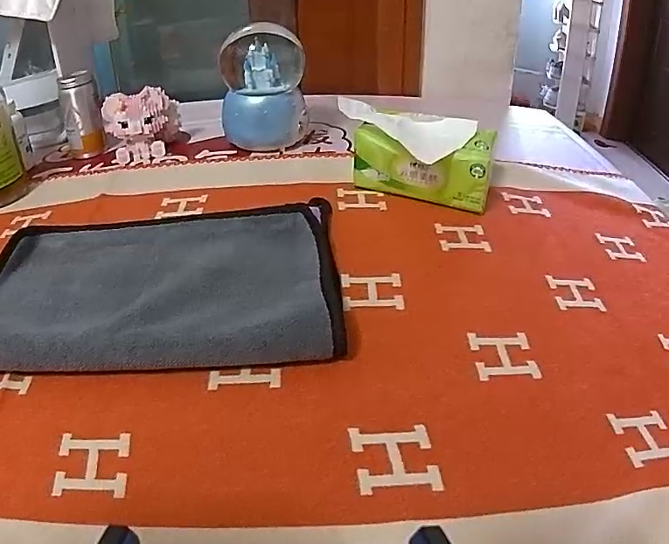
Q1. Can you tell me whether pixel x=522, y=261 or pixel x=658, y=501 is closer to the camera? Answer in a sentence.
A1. It's pixel x=658, y=501.

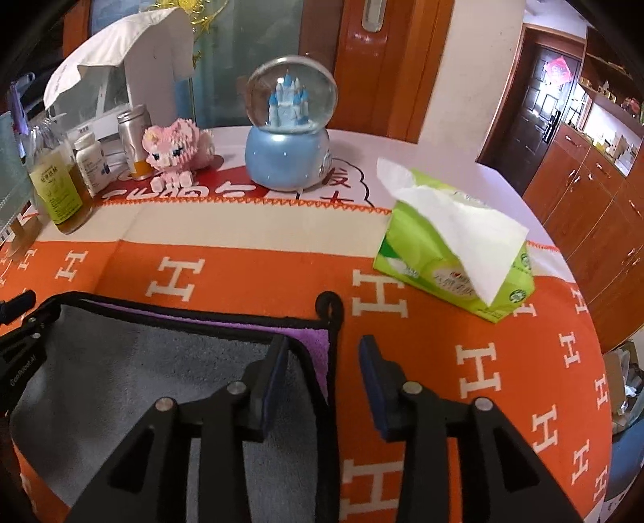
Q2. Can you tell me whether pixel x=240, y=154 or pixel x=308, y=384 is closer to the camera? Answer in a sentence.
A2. It's pixel x=308, y=384.

